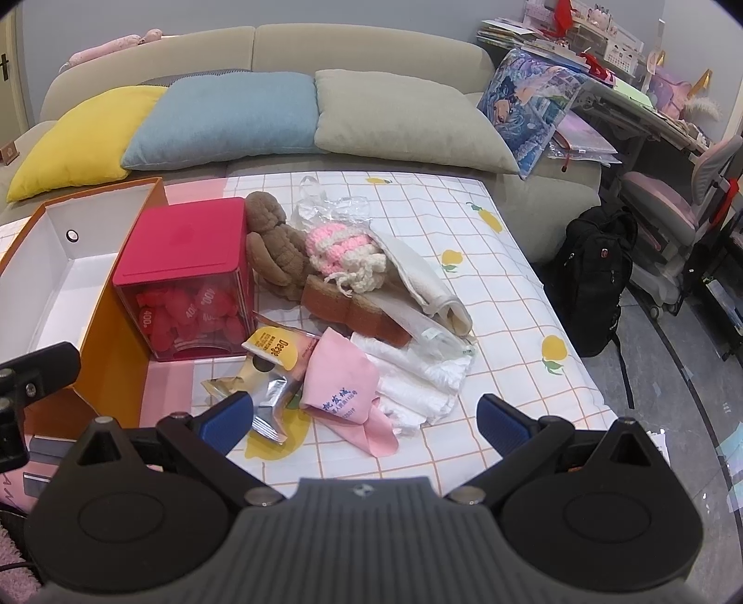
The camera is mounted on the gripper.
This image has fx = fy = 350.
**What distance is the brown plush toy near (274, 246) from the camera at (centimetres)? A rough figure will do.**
Looks like 36cm.

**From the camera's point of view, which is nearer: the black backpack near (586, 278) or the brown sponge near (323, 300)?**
The brown sponge is in front.

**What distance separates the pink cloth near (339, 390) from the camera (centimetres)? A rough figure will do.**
I'd say 30cm.

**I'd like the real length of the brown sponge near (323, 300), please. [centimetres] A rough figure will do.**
Roughly 12cm at its longest.

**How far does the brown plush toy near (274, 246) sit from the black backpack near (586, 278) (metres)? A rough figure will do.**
Straight line: 0.79m.

